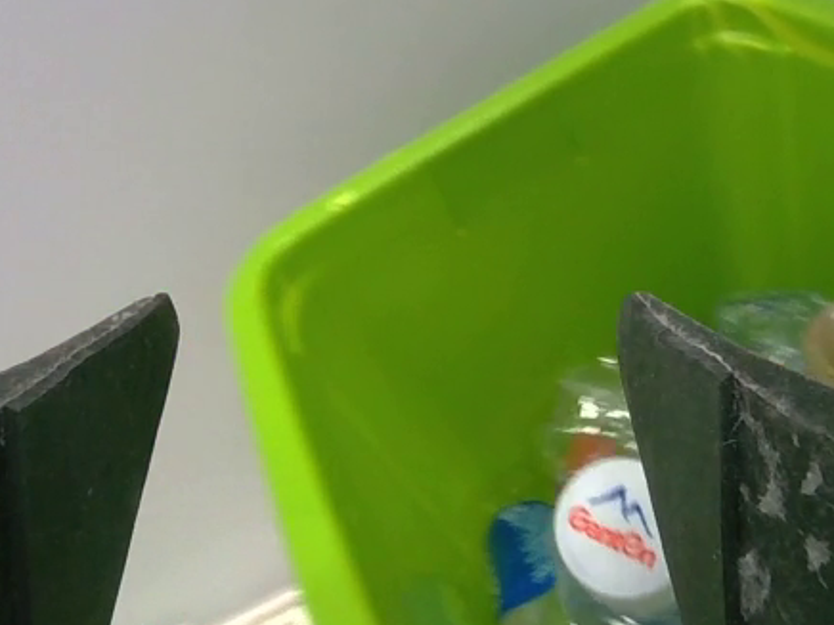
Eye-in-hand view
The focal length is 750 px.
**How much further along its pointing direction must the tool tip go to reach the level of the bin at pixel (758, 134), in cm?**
20.9 cm.

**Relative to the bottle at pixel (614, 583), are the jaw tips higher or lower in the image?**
Higher.

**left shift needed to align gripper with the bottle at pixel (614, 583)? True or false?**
False.

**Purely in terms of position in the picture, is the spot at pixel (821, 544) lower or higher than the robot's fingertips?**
Lower.

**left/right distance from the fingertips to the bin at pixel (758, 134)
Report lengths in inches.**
7.4 in to the right.

